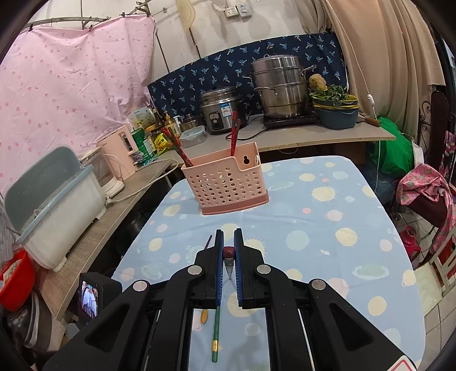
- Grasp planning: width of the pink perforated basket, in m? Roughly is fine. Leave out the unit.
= 0.18
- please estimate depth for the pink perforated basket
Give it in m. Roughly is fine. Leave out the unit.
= 0.42
